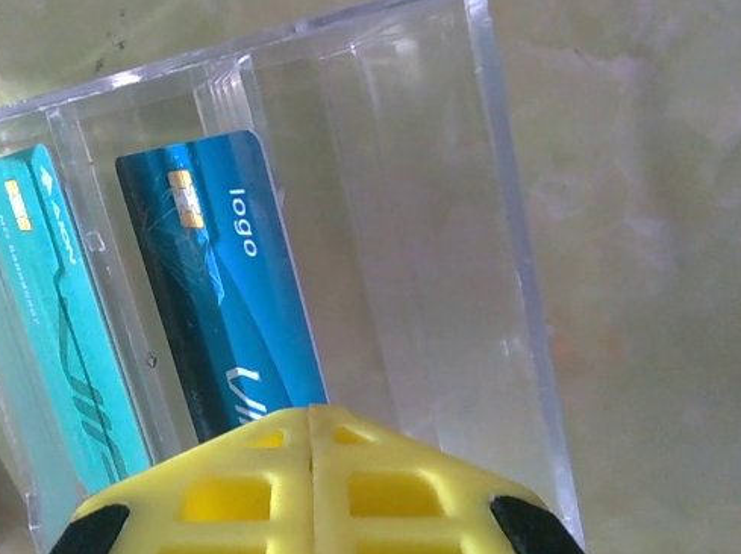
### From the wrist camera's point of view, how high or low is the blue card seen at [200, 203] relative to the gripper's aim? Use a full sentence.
In the end effector frame, the vertical misalignment between the approach axis and the blue card seen at [200, 203] is 1.1 inches up.

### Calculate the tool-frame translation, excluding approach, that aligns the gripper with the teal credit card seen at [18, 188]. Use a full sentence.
Aligning the claw with the teal credit card seen at [18, 188] in the gripper's frame takes 2.3 inches left and 1.0 inches up.

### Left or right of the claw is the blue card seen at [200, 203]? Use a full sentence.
Horizontally, the blue card seen at [200, 203] is offset from the gripper to the left.

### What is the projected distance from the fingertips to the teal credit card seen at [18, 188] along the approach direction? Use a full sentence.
Projected onto the approach axis, the distance from the fingertips to the teal credit card seen at [18, 188] comes to 1.6 inches.

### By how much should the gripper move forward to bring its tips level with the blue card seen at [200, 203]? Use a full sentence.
Looking down the gripper's axis, the fingertips are behind the blue card seen at [200, 203] by 1.1 inches.

